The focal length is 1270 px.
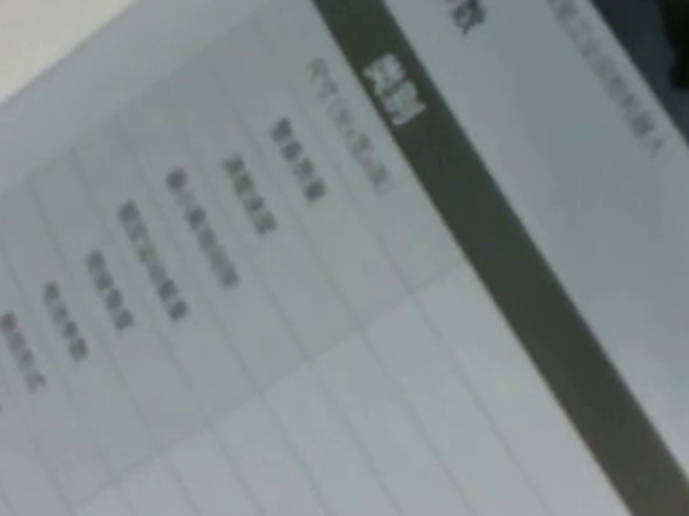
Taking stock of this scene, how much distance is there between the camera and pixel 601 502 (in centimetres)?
16.3

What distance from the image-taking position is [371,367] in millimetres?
171

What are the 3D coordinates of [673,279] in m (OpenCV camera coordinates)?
(0.041, 0.003, 0.163)

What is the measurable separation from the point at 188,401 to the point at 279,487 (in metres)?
0.018

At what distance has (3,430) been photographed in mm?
185

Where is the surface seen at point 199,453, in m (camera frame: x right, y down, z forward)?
(-0.020, 0.027, 0.176)

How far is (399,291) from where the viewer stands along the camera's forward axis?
0.562ft

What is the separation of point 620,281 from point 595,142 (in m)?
0.018

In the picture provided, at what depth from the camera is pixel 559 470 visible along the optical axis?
16.4cm

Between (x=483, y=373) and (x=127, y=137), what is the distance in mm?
61

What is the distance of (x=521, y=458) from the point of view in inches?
6.51

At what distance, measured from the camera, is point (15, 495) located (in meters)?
0.183

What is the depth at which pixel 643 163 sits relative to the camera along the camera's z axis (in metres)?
0.165

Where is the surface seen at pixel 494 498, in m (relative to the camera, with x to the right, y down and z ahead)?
(0.019, 0.031, 0.166)

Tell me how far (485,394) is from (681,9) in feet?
0.179

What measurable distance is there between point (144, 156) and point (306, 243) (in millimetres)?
28

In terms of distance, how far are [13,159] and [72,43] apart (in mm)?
19

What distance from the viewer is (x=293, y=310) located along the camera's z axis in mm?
175
